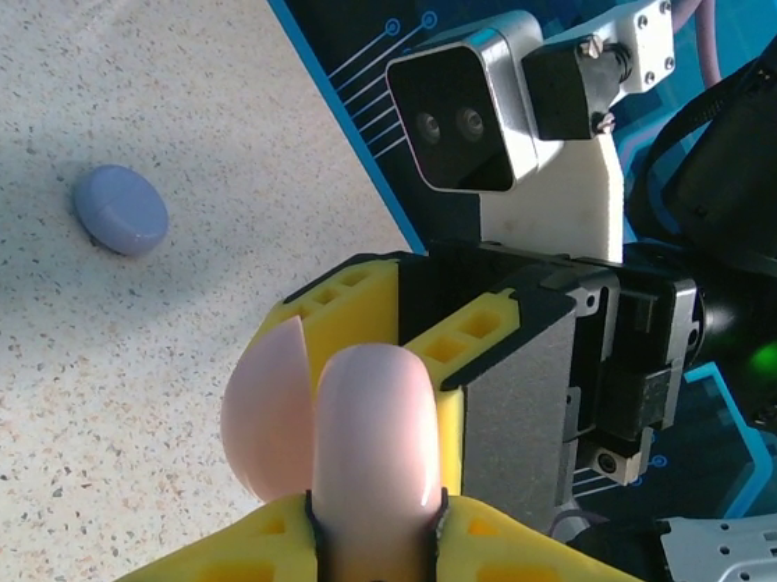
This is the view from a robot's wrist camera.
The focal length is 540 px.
Prompt: Which lies at a shorter distance from the camera: the pale pink charging case located at (x=371, y=432) or the closed pale purple case located at (x=120, y=209)?
Response: the pale pink charging case

Prompt: Verify: width of the closed pale purple case located at (x=120, y=209) > 3 inches?
Response: no

Prompt: Estimate the true distance between the pale pink charging case located at (x=371, y=432) and the closed pale purple case located at (x=120, y=209).
Response: around 10 inches

